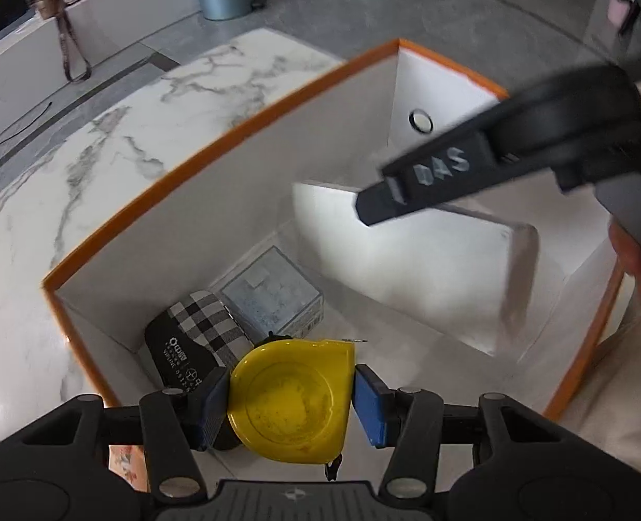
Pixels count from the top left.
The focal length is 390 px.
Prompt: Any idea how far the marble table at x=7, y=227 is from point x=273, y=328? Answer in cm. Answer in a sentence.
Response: As the crow flies, the marble table at x=7, y=227 to point x=273, y=328 is 34.5 cm.

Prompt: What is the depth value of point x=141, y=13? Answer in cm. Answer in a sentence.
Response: The estimated depth of point x=141, y=13 from the camera is 122.6 cm.

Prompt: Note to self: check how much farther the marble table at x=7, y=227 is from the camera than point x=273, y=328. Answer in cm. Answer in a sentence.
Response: The depth gap between point x=273, y=328 and the farther marble table at x=7, y=227 is 10.6 cm.

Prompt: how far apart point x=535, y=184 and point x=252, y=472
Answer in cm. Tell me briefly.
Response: The distance from point x=535, y=184 to point x=252, y=472 is 28.1 cm.

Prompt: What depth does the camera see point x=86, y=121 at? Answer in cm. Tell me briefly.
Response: Point x=86, y=121 sits 104.8 cm from the camera.

